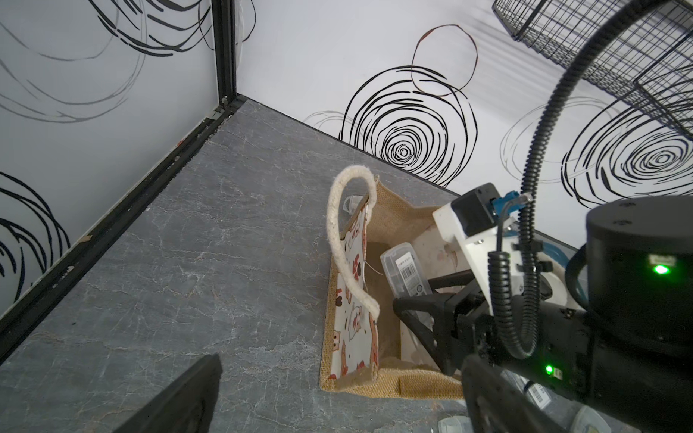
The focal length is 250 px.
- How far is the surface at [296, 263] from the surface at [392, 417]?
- 23 cm.
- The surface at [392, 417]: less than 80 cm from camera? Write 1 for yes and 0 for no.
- 1
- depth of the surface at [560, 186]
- 61 cm.
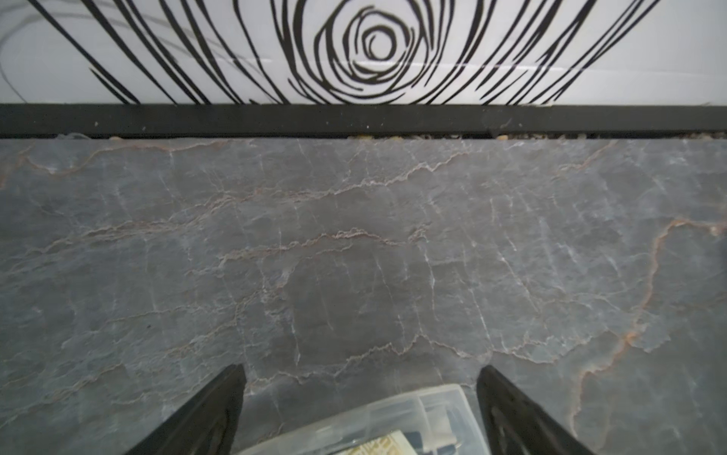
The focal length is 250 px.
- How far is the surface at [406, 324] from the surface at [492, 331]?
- 5 cm.
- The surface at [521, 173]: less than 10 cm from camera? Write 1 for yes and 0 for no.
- 0
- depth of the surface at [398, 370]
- 13 cm.
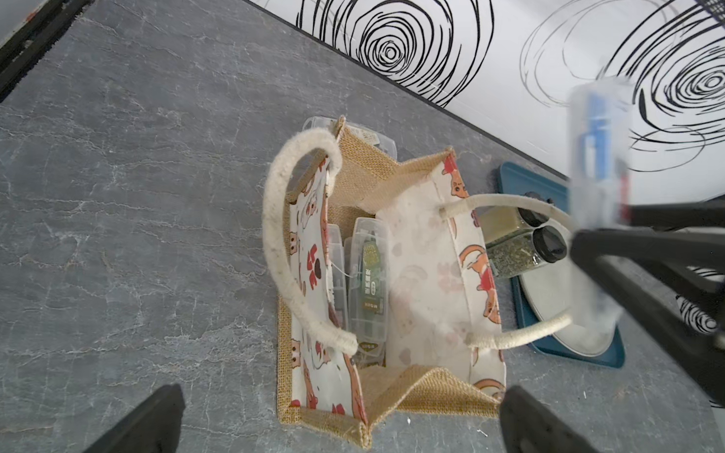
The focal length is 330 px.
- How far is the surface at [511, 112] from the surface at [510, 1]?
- 19 cm.
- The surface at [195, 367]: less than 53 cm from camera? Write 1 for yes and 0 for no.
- 1
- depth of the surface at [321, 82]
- 48 cm.
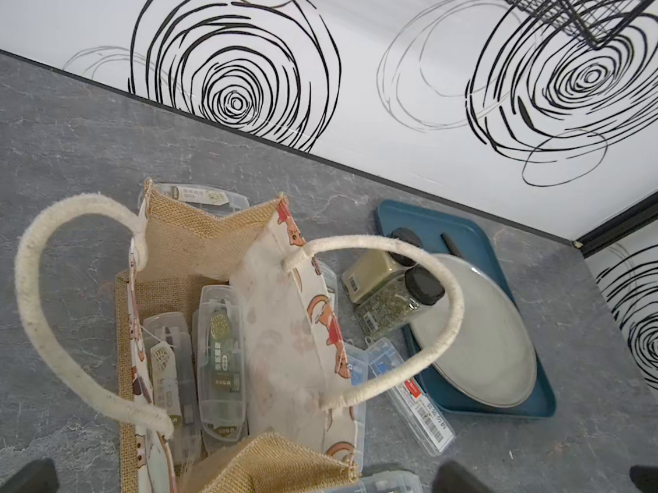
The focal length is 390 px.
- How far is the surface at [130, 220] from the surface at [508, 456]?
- 51 cm.
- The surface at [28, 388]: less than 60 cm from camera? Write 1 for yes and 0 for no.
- 1
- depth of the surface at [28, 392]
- 29 cm.
